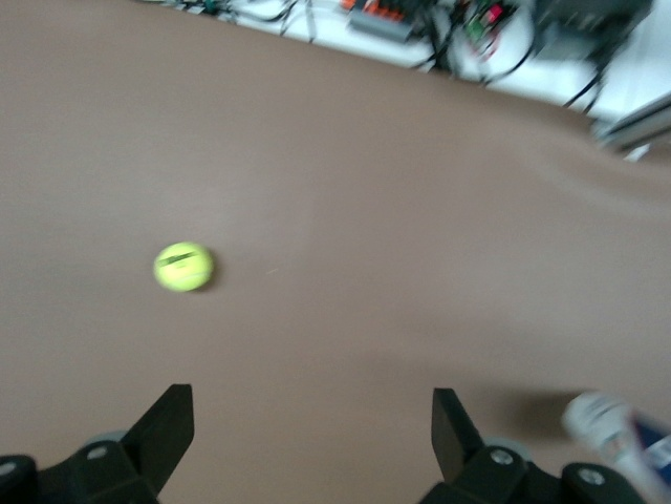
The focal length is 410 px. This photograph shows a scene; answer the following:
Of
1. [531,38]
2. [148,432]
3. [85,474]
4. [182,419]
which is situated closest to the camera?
[85,474]

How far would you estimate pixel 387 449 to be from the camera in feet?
1.972

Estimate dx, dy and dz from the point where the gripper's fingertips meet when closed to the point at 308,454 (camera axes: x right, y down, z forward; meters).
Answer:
(-0.034, 0.232, 0.438)

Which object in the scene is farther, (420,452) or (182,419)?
(420,452)

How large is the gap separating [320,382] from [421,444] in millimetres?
177

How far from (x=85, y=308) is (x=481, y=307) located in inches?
23.53

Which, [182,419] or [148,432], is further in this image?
[182,419]

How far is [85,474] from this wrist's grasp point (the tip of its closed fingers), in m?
0.085

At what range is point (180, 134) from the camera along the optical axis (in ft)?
2.015

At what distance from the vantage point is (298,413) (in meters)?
0.604

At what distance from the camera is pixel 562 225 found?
60.7 cm

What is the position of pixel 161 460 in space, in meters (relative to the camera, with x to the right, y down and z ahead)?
(-0.055, 0.063, 0.125)

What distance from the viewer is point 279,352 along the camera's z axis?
1.988 ft

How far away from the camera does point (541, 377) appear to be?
0.602 metres

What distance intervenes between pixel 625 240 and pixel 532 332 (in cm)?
19.7

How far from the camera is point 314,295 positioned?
0.607 meters

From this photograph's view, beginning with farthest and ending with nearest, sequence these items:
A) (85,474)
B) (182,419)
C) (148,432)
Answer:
1. (182,419)
2. (148,432)
3. (85,474)

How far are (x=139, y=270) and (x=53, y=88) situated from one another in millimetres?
310

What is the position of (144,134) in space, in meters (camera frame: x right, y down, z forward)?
(-0.296, -0.185, 0.615)

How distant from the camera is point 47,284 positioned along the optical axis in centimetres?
61.3

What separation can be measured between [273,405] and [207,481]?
5.97 inches

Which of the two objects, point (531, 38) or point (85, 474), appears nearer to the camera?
point (85, 474)

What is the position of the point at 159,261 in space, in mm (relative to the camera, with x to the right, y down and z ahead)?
(-248, 8, 562)

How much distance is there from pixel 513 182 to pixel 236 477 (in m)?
0.606

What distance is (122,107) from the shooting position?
2.021 feet

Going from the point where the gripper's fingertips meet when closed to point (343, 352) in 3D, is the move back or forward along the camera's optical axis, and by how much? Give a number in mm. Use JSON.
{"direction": "forward", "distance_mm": 440}

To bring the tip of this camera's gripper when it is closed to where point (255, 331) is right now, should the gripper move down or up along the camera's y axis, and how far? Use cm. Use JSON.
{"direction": "down", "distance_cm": 4.9}
